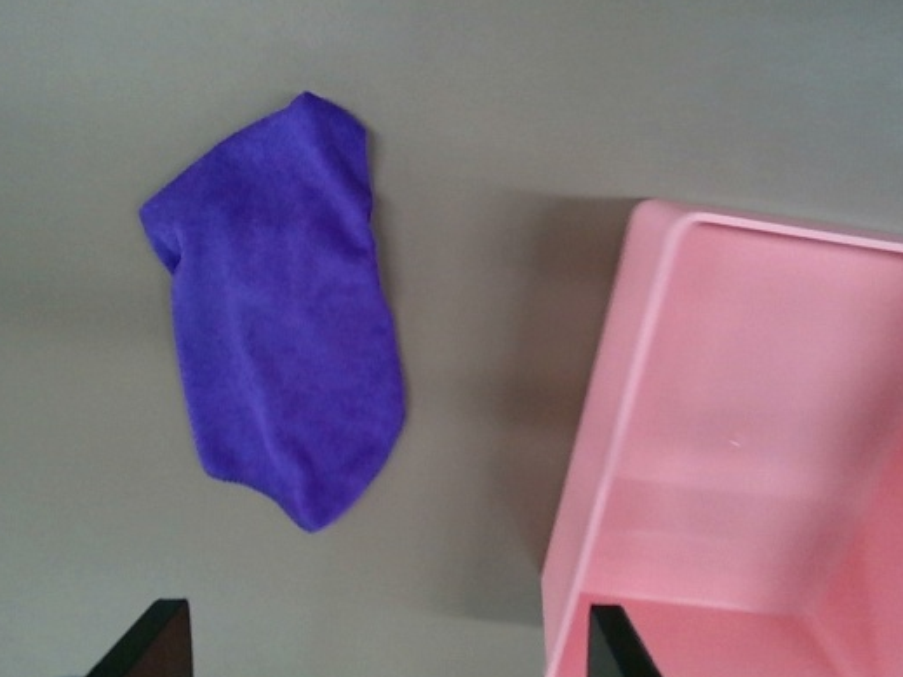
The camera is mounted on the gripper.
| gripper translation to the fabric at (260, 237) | Left by 4 inches; up by 4 inches; forward by 10 inches. |
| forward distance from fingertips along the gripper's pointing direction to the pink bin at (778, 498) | 12 inches. |
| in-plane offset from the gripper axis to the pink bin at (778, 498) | Right by 10 inches; down by 3 inches. |
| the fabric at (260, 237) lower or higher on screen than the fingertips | Higher. |
